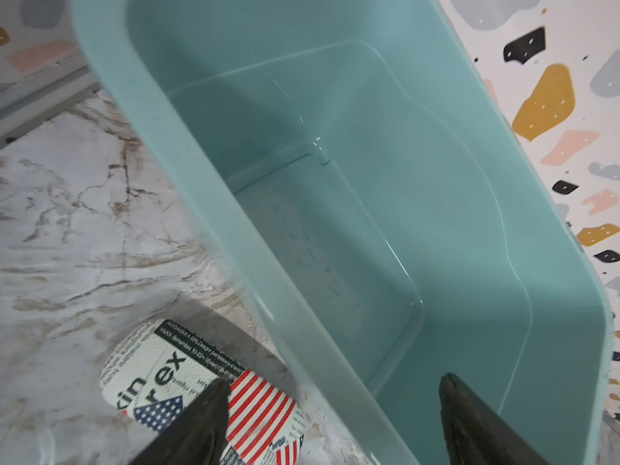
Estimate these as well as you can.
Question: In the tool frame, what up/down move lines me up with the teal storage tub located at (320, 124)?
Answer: 6.5 cm up

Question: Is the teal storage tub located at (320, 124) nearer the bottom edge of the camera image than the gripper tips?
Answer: no

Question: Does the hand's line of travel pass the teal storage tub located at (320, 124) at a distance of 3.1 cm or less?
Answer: no

